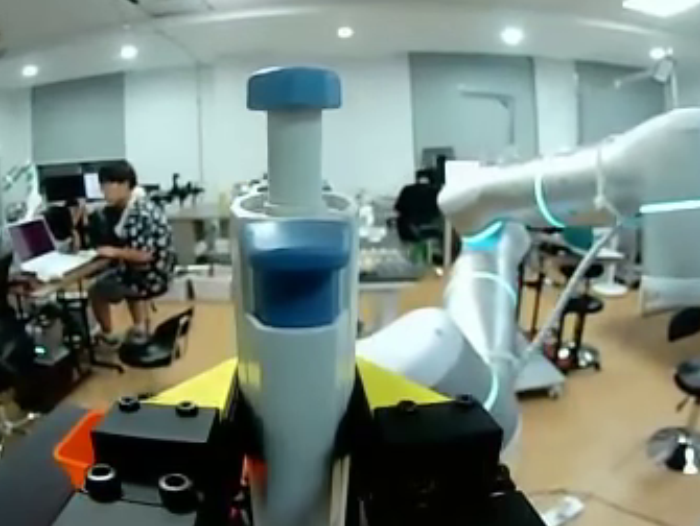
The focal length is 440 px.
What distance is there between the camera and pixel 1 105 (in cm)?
441.4

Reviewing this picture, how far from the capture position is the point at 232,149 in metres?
5.142

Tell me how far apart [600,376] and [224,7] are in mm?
4039

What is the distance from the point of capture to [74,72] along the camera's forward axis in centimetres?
441.7

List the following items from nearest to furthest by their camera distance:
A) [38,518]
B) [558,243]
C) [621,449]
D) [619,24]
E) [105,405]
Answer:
1. [38,518]
2. [621,449]
3. [105,405]
4. [558,243]
5. [619,24]

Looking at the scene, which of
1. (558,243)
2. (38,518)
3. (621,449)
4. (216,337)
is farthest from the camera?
(216,337)

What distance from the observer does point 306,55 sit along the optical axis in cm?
497.7

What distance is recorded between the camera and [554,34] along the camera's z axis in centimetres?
398.6

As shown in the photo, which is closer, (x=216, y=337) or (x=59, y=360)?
(x=59, y=360)

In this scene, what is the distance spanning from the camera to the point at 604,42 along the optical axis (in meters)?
4.108

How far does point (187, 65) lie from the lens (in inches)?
193.17

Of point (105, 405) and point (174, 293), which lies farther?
point (174, 293)

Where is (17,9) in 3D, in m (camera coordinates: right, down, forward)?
(-2.605, -1.939, 2.337)

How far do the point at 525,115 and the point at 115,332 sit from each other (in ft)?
17.165

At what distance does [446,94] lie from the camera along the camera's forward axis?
17.066 ft

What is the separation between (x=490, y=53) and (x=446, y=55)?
0.596m

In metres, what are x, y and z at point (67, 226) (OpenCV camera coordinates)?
(-3.193, -0.328, 4.322)

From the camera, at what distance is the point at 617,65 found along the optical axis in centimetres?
504.2

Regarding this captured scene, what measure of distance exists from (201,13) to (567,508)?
425.1 centimetres

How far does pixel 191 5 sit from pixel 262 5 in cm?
62.8

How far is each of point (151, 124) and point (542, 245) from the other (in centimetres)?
479.9

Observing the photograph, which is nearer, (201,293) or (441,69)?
(201,293)

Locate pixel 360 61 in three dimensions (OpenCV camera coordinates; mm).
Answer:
(172, -2438, 5022)
